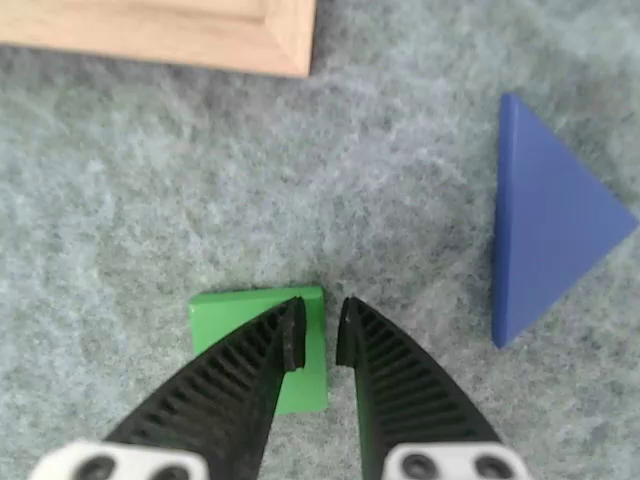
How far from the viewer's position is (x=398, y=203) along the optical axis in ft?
0.397

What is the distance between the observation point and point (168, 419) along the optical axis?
8.1 centimetres

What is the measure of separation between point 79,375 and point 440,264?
0.360 feet

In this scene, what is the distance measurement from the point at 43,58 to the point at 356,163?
3.09 inches

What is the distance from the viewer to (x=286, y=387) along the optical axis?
0.128 metres

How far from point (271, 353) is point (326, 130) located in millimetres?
56

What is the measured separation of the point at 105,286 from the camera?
125 millimetres

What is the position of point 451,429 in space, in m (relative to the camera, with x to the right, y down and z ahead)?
(0.022, 0.034, 0.081)

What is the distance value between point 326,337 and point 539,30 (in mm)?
97

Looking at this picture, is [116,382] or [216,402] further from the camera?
[116,382]

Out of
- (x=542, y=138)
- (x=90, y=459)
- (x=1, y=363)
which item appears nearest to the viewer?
(x=90, y=459)

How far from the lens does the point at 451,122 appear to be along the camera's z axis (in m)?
0.115

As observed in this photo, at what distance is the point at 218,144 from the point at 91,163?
0.106 feet

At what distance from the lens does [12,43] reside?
105 mm

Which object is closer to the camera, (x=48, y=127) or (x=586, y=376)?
(x=48, y=127)

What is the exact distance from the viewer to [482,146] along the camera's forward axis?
117 mm

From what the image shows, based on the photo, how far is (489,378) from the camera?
14.0 centimetres

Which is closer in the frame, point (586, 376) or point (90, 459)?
point (90, 459)

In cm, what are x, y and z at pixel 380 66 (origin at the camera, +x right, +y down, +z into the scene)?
(1.2, -4.2, 11.0)

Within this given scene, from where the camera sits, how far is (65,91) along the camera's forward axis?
0.109 meters

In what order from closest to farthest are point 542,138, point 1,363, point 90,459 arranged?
point 90,459, point 542,138, point 1,363

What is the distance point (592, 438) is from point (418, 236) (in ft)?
0.310

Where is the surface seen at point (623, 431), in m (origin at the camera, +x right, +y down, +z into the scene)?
(0.097, 0.063, 0.149)
